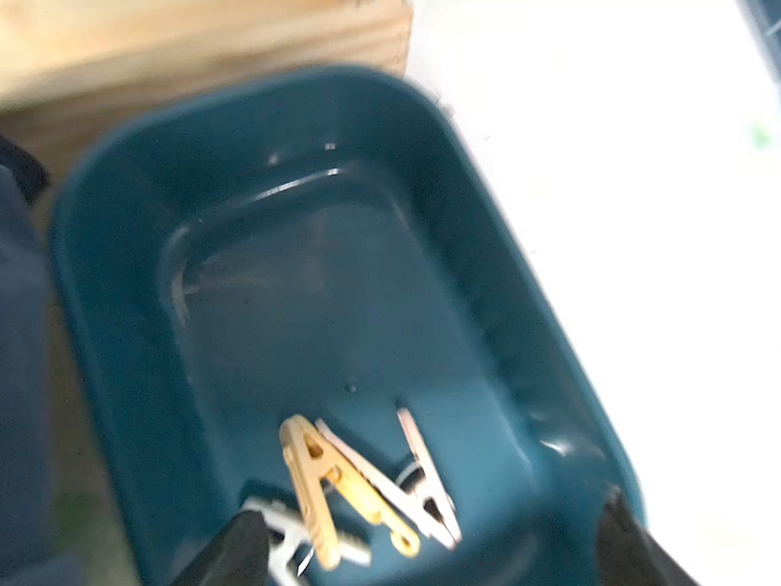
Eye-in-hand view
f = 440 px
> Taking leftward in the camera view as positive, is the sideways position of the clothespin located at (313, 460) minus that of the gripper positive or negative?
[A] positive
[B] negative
A
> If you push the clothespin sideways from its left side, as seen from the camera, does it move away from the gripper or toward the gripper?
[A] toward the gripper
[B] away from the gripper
A
